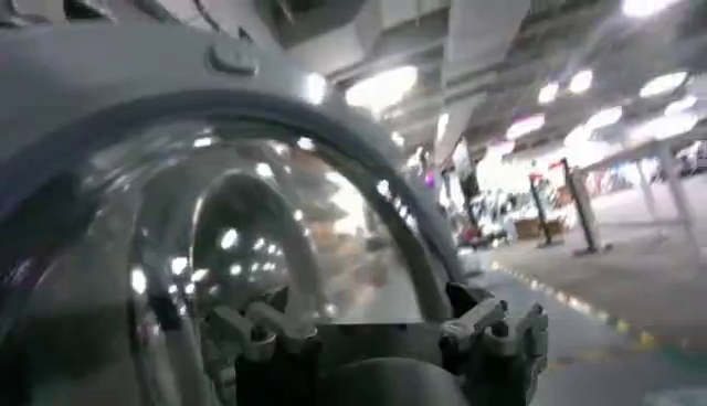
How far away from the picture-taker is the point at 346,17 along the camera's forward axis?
176.96 inches

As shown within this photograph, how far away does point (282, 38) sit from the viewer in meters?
4.729
